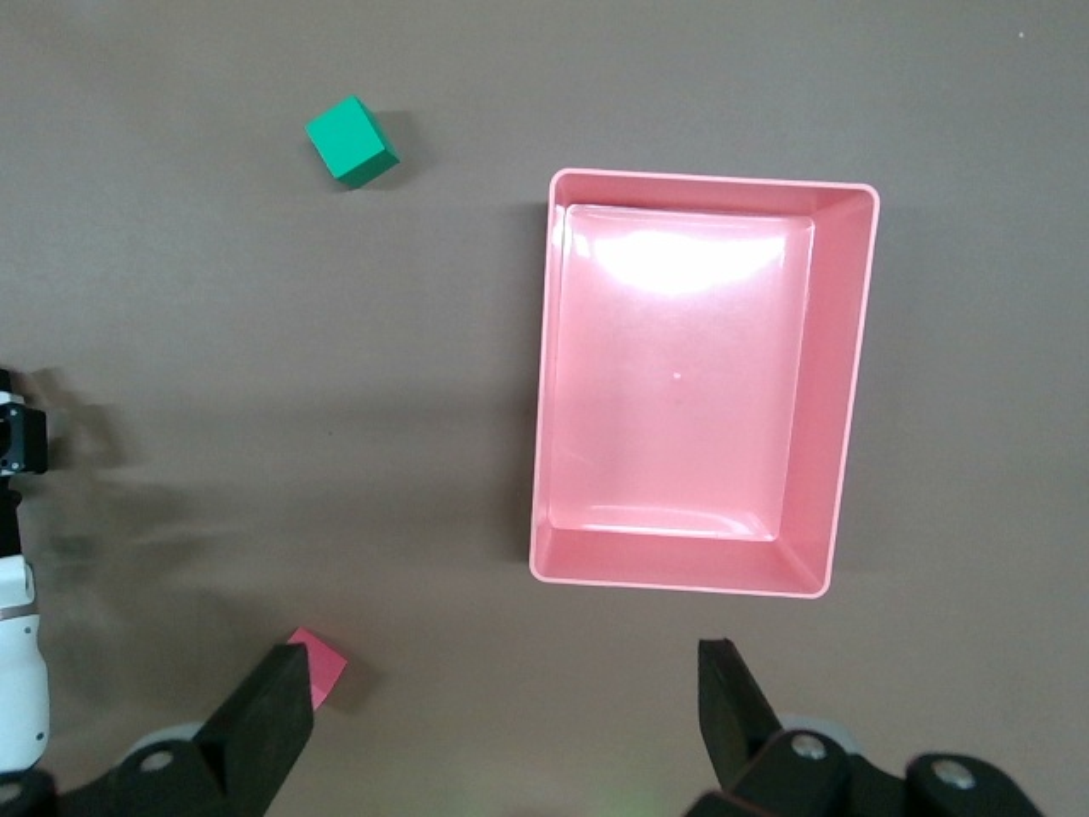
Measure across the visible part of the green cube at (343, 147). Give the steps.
True size ≈ 5.4 cm
Edge pixels: (323, 160), (380, 126)
Size in pixels = √((380 - 323)² + (160 - 126)²) = 66 px
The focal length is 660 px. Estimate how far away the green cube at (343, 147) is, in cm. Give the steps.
Depth = focal length · true size / size in pixels = 660 · 5.4 / 66 = 54.0 cm
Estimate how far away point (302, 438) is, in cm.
62.5
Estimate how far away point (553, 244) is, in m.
0.513
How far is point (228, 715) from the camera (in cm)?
11.7
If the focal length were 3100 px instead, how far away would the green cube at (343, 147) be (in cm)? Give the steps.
Depth = focal length · true size / size in pixels = 3100 · 5.4 / 66 = 253.6 cm
